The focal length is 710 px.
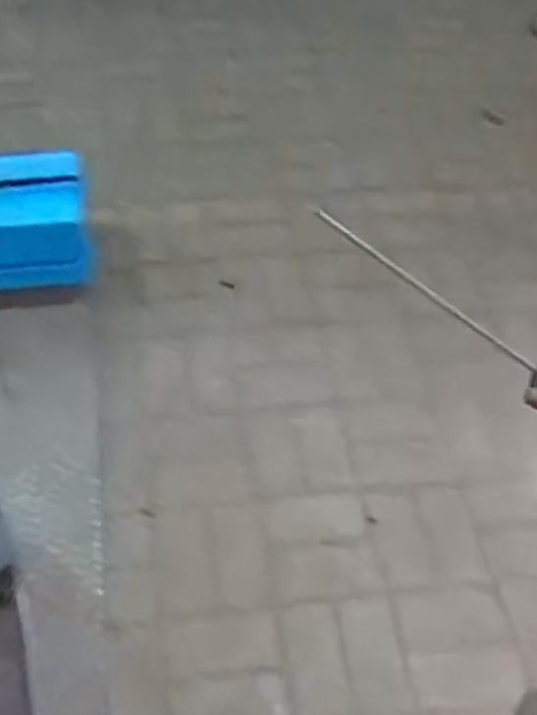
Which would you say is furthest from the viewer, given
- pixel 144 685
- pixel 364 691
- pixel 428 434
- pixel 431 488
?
pixel 428 434

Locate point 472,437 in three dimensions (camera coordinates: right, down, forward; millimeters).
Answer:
(429, 172, 1530)

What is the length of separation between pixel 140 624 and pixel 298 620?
0.958 feet

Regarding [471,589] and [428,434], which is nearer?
[471,589]

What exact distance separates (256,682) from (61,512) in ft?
1.526

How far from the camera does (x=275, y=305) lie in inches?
63.39

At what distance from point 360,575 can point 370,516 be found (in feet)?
0.378

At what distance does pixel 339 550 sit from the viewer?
134.6 cm

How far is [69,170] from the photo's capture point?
142.4 cm

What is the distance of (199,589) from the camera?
1.250m

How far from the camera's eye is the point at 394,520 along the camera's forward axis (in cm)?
137.5

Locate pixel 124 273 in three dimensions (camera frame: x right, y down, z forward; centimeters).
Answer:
(-33.7, -19.5, 164.6)

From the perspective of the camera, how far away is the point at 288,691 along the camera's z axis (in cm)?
121.1

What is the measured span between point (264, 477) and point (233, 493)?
0.279ft

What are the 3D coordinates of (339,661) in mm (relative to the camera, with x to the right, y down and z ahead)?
(128, 552, 1259)

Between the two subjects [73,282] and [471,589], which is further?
[73,282]

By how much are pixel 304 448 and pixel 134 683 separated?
1.845ft

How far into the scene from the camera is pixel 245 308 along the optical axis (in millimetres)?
1625

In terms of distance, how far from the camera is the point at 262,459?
1.441 m

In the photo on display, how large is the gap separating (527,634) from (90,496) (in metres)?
0.849

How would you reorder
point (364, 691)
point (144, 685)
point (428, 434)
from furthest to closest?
point (428, 434)
point (364, 691)
point (144, 685)

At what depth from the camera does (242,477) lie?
140.8 cm

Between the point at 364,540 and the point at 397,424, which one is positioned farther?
the point at 397,424
